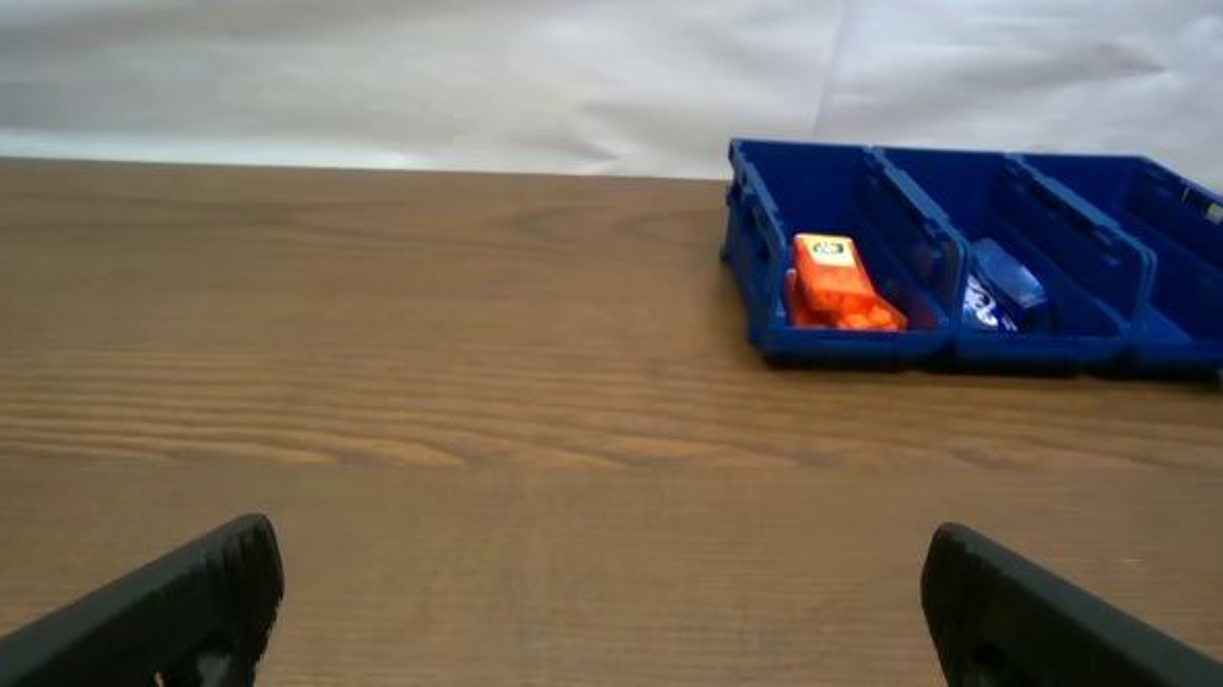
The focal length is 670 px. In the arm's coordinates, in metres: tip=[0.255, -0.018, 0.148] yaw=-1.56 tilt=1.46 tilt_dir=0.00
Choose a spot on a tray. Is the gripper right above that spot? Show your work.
Tray: at (770, 326)
Where the gripper would land: below the image
Offset right in the image: about 0.090 m
Offset up in the image: about 0.242 m
Image right, in the arm's axes = (cos(yaw), sin(yaw)) = (cos(-1.56), sin(-1.56)) = (0.011, -1.000)
Image up, in the arm's axes = (-sin(yaw), cos(yaw)) = (1.000, 0.011)
Move = offset right * image right + offset up * image up = 0.090 * (0.011, -1.000) + 0.242 * (1.000, 0.011) = (0.243, -0.087) m
Target = tip + move = (0.255, -0.018) + (0.243, -0.087) = (0.498, -0.105) m
Distance to move = sqrt(0.243^2 + (-0.087)^2) = 0.258 m
Lined up (within 0.02 m)? 0.258 >= 0.02, so no
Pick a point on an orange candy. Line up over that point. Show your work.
Orange candy: at (838, 283)
Where the gripper would land: below the image
Offset right in the image: about 0.131 m
Offset up in the image: about 0.274 m
Image right, in the arm's axes = (cos(yaw), sin(yaw)) = (cos(-1.56), sin(-1.56)) = (0.011, -1.000)
Image up, in the arm's axes = (-sin(yaw), cos(yaw)) = (1.000, 0.011)
Move = offset right * image right + offset up * image up = 0.131 * (0.011, -1.000) + 0.274 * (1.000, 0.011) = (0.275, -0.128) m
Target = tip + move = (0.255, -0.018) + (0.275, -0.128) = (0.530, -0.146) m
Distance to move = sqrt(0.275^2 + (-0.128)^2) = 0.303 m
Lined up before moving (within 0.02 m)? 0.303 >= 0.02, so no
